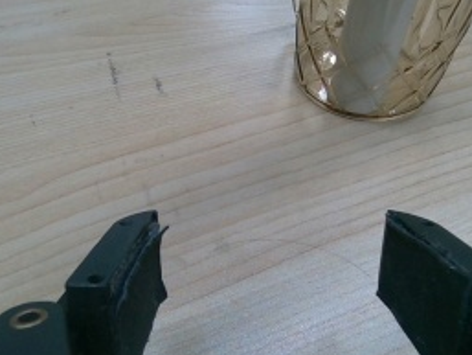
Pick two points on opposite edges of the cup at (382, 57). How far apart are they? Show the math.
Actual size ≈ 6.6 cm
Endpoints: (296, 57), (450, 57)
Size in the image = 450 - 296 = 154 px
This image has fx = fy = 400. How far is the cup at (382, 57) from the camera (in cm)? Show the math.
Distance = focal length × actual size / size in the image = 400 × 6.6 / 154 = 17.1 cm
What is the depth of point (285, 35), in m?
0.23
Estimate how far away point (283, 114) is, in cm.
19.2
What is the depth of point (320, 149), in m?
0.18
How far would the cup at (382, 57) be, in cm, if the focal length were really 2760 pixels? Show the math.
Distance = focal length × actual size / size in the image = 2760 × 6.6 / 154 = 118.3 cm
